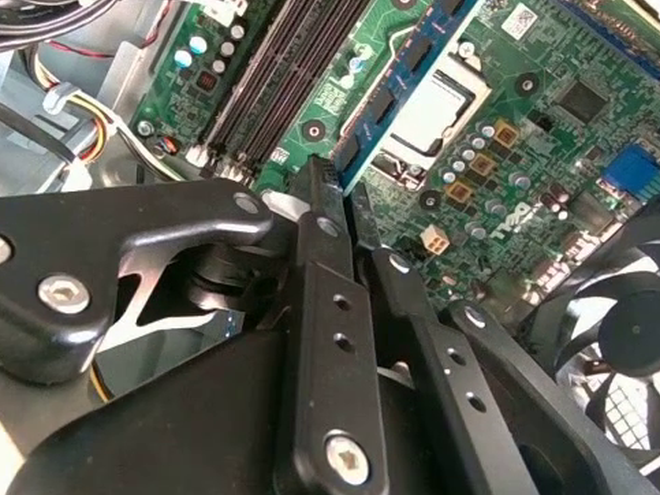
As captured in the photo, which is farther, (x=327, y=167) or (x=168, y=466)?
(x=327, y=167)

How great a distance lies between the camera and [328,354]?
83mm

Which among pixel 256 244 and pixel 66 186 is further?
pixel 66 186

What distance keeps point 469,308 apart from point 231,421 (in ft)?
0.238

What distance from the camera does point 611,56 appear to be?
0.864ft

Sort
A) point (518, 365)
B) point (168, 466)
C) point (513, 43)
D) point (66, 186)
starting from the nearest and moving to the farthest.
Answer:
point (168, 466)
point (518, 365)
point (66, 186)
point (513, 43)

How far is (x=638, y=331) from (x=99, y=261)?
21.6 centimetres

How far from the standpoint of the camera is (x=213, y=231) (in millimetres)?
105

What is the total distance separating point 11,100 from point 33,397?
197mm

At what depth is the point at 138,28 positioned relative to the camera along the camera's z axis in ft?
0.826

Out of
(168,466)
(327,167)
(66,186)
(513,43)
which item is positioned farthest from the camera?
(513,43)

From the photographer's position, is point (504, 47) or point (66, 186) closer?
point (66, 186)

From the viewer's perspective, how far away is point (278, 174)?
0.932 feet

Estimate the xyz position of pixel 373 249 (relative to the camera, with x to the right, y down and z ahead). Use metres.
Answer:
(0.011, 0.000, 0.134)

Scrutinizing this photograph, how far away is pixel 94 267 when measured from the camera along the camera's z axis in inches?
3.10

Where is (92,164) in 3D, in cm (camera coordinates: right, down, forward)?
(-12.9, -4.5, 28.3)

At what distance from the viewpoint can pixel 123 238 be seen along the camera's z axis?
8.8 centimetres

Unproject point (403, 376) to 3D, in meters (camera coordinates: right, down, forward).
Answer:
(0.013, 0.023, 0.099)

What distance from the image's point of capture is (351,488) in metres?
0.064

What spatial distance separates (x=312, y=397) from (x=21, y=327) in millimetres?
39

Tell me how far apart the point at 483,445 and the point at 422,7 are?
0.708 ft

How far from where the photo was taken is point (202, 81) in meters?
0.247

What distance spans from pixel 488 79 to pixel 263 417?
0.232 m
